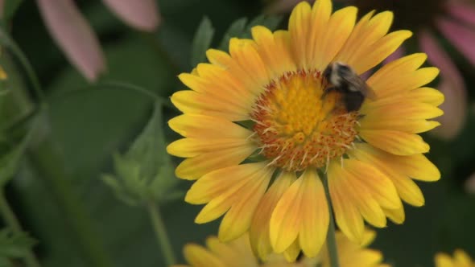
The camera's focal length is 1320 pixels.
the bumblebee @ column 347, row 85 depth from viewpoint: 34 centimeters.
viewer distance to the pink flower petal @ column 447, row 88: 51 centimeters.
depth to the yellow petal @ column 266, row 215: 34 centimeters.
direct distance the yellow petal @ column 266, row 215–the flower disc florets @ column 302, row 122: 3 centimeters.
the flower disc florets @ column 302, row 122 depth (from camera): 35 centimeters.
estimated 3D distance, the pink flower petal @ column 447, row 88 to the bumblebee @ column 347, row 85: 18 centimeters.
depth order the spot at column 415, row 84 vs the spot at column 172, row 9 - farther: The spot at column 172, row 9.
